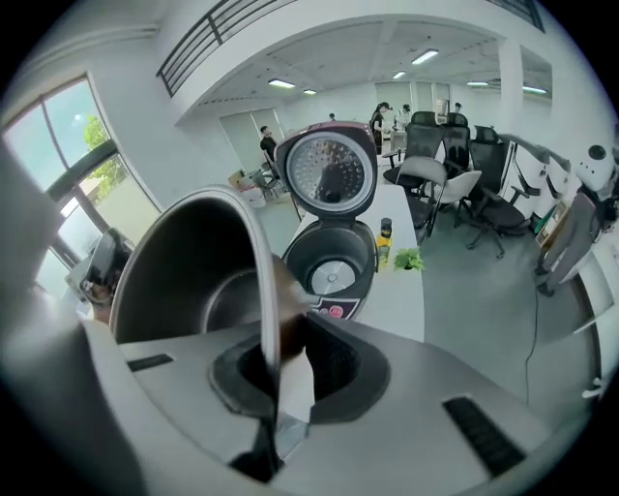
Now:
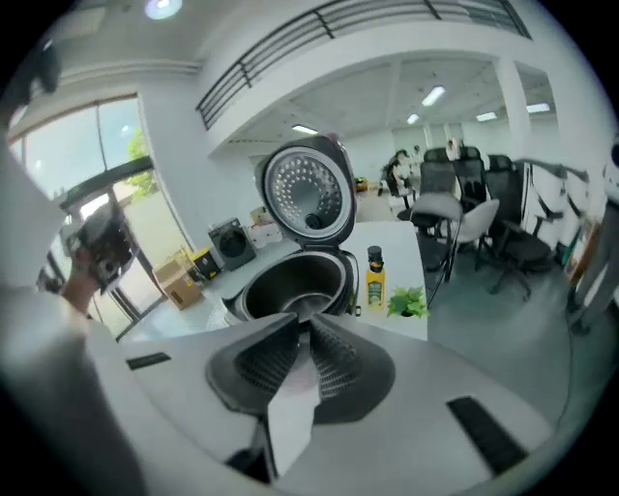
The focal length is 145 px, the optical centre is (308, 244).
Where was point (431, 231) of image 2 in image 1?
[416, 190]
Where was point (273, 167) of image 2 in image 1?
[296, 150]
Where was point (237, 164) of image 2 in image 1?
[207, 127]
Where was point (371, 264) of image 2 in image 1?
[382, 232]
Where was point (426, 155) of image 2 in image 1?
[413, 116]
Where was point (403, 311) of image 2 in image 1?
[406, 266]
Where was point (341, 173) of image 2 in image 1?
[368, 160]
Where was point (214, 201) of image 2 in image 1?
[189, 172]
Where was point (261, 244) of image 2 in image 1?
[246, 211]
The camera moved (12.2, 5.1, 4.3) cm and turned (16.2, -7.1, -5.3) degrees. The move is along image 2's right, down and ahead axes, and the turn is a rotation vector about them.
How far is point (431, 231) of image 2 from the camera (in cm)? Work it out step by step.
In image 1: (416, 190)
Lens distortion: too large to triangulate
Estimated depth: about 132.6 cm
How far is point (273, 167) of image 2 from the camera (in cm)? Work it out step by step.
In image 1: (296, 150)
Lens distortion: too large to triangulate
Estimated depth: about 33.2 cm
